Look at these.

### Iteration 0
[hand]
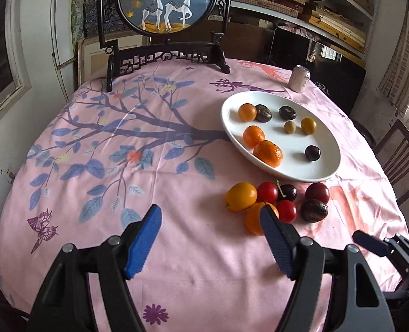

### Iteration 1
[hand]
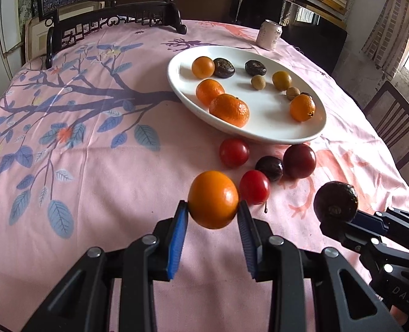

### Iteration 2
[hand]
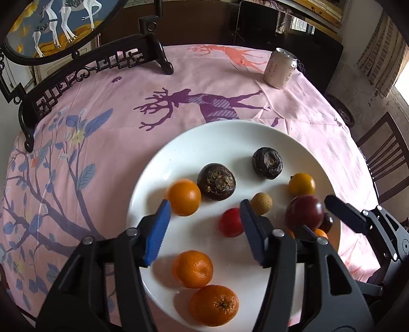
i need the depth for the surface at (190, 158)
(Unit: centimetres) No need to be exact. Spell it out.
Eighteen centimetres
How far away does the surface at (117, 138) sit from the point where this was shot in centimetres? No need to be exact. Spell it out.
Twenty centimetres
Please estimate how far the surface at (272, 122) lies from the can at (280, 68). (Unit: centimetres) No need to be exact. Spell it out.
Fifteen centimetres
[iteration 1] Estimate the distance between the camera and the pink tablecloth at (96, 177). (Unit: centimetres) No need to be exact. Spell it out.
Sixteen centimetres
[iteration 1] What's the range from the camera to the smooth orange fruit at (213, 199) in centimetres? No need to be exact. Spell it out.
Eleven centimetres
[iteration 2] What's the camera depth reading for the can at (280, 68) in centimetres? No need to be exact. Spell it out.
Twenty-seven centimetres
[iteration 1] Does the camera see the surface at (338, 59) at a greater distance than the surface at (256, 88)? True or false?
True
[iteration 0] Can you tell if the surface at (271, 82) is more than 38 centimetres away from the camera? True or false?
True
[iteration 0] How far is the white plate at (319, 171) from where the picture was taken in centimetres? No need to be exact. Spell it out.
Twenty-six centimetres
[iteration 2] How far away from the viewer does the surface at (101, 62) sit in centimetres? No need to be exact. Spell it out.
Twenty-four centimetres
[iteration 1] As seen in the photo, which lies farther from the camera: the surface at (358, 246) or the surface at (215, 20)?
The surface at (215, 20)
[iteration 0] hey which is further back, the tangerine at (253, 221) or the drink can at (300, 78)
The drink can
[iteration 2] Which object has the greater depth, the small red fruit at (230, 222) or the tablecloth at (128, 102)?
The tablecloth
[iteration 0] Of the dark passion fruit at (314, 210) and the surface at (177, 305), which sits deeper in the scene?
The dark passion fruit at (314, 210)
